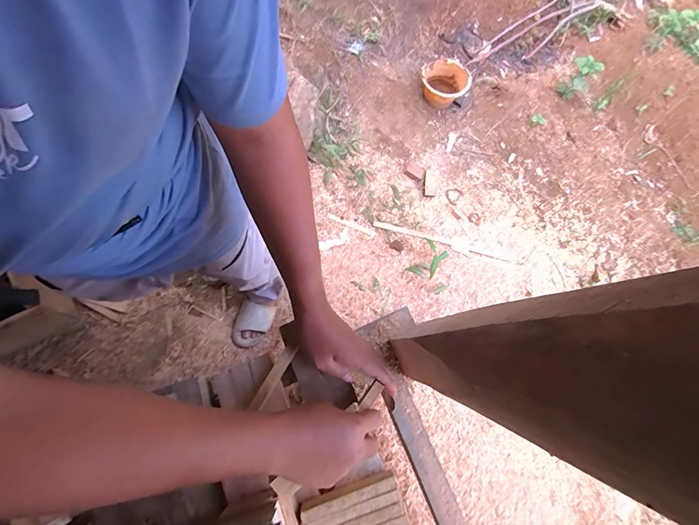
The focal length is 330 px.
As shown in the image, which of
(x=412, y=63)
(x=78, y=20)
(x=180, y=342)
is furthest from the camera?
(x=412, y=63)

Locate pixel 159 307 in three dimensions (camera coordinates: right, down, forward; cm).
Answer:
(-68.3, 16.3, 120.2)

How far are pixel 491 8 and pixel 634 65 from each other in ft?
3.092

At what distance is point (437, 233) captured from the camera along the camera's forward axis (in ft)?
5.621

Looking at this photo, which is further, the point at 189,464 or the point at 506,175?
the point at 506,175

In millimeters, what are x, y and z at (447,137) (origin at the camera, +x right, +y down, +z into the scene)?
(557, -711, 1903)

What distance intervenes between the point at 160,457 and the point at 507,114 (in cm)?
215.6

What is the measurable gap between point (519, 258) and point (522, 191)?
36.6 cm

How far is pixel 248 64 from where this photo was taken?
29.5cm

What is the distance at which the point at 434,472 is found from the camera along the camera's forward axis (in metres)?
0.506

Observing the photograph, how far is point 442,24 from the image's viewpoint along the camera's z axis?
1973mm

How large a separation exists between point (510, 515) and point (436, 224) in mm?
1204

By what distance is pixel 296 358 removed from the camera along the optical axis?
51.7 centimetres

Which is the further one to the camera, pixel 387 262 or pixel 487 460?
pixel 387 262

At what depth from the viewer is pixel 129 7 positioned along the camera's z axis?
0.193 m

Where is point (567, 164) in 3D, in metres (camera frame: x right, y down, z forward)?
(1.171, -0.529, 1.799)

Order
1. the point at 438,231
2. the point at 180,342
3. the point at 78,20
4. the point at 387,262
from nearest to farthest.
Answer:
the point at 78,20 → the point at 180,342 → the point at 387,262 → the point at 438,231

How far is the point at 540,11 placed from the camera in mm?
2114

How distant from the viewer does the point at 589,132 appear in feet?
6.458

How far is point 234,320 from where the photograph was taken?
1.266 m

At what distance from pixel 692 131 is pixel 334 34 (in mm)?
2008

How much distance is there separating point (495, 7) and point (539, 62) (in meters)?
0.457
